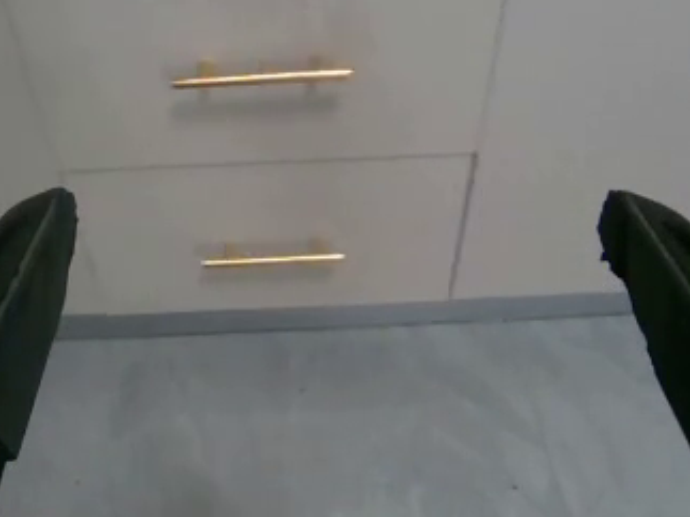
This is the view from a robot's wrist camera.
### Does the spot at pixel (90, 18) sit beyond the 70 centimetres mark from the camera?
no

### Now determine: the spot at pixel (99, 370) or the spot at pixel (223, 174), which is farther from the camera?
spot at pixel (99, 370)

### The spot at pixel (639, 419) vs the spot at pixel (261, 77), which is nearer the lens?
spot at pixel (261, 77)

